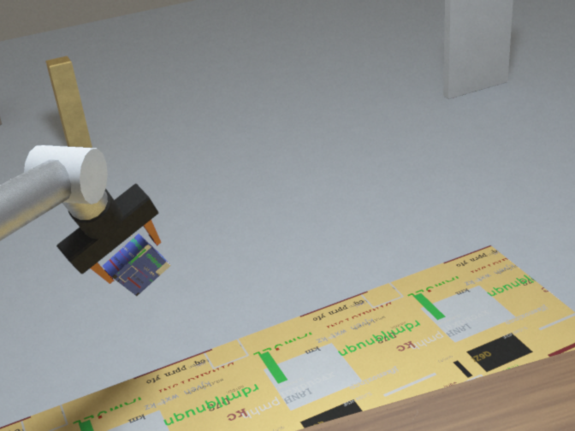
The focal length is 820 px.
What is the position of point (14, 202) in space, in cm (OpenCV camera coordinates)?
(-28.2, -1.4, 86.3)

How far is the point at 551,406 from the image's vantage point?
1.589ft

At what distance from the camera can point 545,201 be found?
2.77m

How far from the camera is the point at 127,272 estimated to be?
1193 millimetres

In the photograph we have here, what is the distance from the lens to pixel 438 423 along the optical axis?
48.1cm

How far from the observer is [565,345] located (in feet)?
4.20

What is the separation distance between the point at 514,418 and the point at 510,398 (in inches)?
0.66

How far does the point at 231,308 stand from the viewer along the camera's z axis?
7.978 ft

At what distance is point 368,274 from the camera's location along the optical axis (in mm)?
2510

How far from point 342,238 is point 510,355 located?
143.3 centimetres

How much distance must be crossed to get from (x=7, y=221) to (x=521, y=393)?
563 mm

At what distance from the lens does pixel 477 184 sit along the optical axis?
2903 millimetres

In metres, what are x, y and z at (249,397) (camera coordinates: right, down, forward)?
(-0.058, 0.276, 1.251)

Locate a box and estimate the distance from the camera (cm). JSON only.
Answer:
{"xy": [136, 265], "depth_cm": 119.7}
